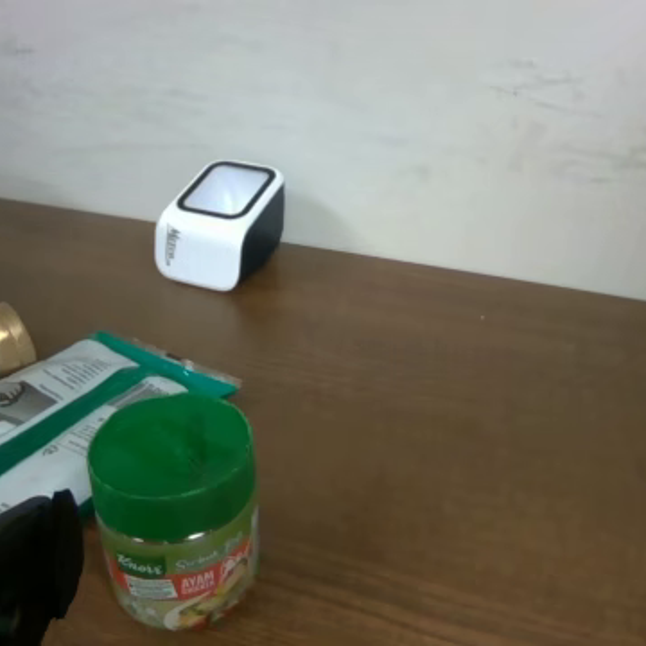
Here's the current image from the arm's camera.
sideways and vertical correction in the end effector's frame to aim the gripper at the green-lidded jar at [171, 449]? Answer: Go 75 millimetres to the left and 73 millimetres down.
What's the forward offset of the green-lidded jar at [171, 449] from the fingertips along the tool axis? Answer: Roughly 119 millimetres.
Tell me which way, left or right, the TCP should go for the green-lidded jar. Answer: Left, that's it.
